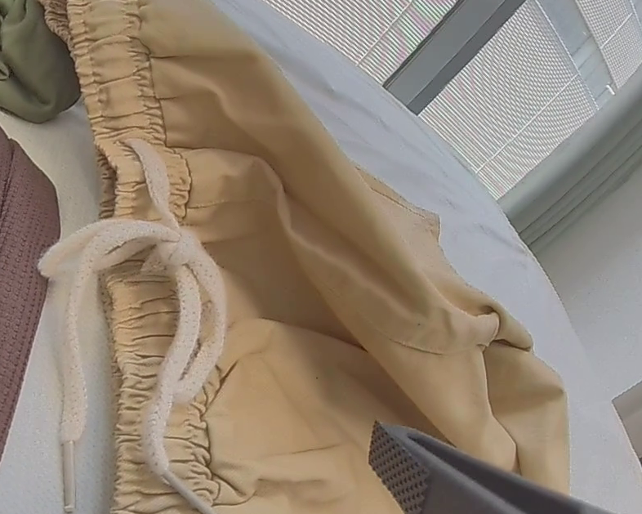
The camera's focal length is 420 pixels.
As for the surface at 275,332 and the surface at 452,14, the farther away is the surface at 452,14.
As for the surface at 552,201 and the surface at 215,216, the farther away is the surface at 552,201.
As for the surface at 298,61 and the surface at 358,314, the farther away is the surface at 298,61.
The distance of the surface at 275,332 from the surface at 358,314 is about 0.036 m.
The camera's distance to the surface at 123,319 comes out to 0.130 m.
